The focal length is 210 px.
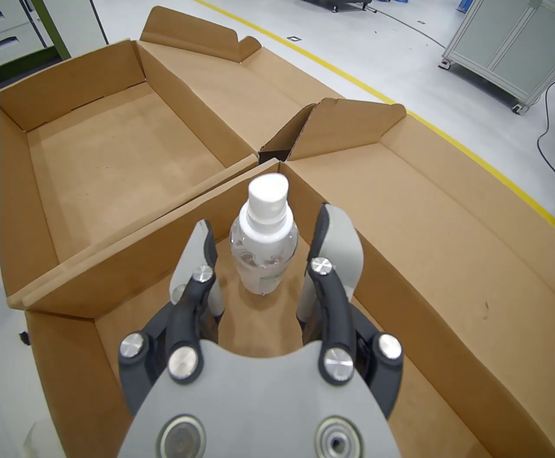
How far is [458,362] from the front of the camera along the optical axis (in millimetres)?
132

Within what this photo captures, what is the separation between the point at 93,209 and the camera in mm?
231

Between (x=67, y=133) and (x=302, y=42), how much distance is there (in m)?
2.402

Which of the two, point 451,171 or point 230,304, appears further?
point 451,171

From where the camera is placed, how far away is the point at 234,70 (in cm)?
35.7

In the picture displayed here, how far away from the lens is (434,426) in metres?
0.150

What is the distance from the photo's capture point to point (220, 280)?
0.654 ft

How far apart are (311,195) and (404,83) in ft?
7.278

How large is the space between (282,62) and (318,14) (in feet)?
10.500

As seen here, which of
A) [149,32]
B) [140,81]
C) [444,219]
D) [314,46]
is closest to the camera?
[444,219]

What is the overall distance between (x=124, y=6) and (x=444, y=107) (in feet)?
12.329

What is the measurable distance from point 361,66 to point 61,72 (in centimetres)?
221.8

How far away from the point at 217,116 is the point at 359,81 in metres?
1.909

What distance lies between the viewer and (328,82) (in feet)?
5.067

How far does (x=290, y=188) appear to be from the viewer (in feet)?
0.642

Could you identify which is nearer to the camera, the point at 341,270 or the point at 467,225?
the point at 341,270

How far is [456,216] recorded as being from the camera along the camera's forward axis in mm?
231

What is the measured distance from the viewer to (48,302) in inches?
5.13

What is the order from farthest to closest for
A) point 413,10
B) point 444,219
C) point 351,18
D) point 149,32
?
point 413,10, point 351,18, point 149,32, point 444,219

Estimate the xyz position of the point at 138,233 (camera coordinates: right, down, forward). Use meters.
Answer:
(-0.094, 0.008, 0.150)

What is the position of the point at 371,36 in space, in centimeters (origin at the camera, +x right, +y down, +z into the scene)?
(121.1, -215.5, 223.0)

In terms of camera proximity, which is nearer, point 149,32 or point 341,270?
point 341,270

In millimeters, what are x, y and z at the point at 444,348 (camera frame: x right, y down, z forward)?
(127, 90, 137)
